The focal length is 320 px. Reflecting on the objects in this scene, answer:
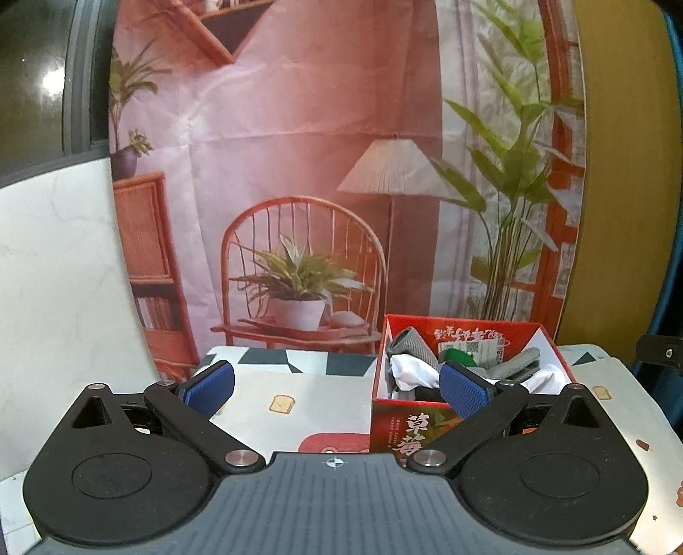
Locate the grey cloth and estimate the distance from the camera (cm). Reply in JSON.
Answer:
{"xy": [512, 361], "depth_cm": 46.1}

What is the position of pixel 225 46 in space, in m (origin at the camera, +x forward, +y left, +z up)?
(0.545, 0.253, 0.554)

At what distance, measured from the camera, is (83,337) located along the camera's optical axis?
0.836 m

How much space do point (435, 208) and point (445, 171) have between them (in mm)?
86

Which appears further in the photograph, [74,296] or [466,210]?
[74,296]

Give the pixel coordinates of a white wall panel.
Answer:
(56, 278)

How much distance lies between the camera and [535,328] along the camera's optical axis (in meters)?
0.513

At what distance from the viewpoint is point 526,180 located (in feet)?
1.986

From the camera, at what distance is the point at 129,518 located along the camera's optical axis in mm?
35

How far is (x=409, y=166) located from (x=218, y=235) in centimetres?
47.0

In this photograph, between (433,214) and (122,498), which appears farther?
(433,214)

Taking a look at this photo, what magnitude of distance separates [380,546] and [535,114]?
79.7 centimetres

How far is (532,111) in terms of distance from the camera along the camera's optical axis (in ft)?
1.758

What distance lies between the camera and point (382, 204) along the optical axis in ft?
2.204

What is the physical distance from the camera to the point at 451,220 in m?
0.670

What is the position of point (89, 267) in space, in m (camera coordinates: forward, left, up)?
(0.823, 0.810, 0.067)

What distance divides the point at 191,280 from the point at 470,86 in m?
0.827

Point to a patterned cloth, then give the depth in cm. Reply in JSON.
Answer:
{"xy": [299, 393], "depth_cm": 56.5}

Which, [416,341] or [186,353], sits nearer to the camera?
[416,341]

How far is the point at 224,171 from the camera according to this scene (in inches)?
26.40
